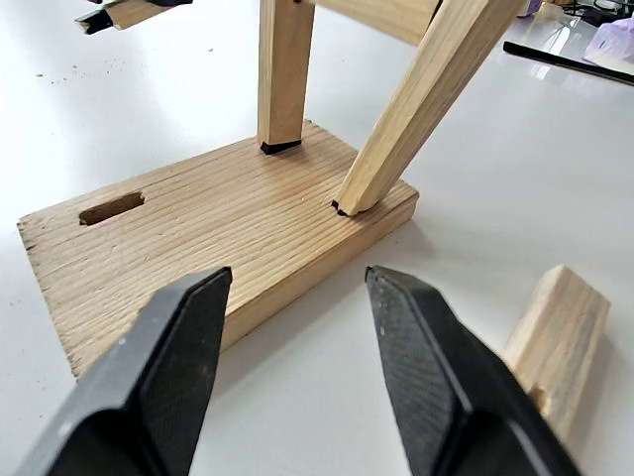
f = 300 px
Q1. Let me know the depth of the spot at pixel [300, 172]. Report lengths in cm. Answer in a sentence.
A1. The estimated depth of the spot at pixel [300, 172] from the camera is 22.5 centimetres.

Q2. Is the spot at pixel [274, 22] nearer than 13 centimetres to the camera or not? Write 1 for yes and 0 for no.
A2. 0

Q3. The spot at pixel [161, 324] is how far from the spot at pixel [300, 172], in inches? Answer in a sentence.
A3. The segment joining the spot at pixel [300, 172] and the spot at pixel [161, 324] has a length of 7.1 inches.

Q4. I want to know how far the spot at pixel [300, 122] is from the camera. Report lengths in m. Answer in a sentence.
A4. Relative to the camera, the spot at pixel [300, 122] sits at a depth of 0.237 metres.

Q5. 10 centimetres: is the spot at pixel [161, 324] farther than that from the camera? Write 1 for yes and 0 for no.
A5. 0

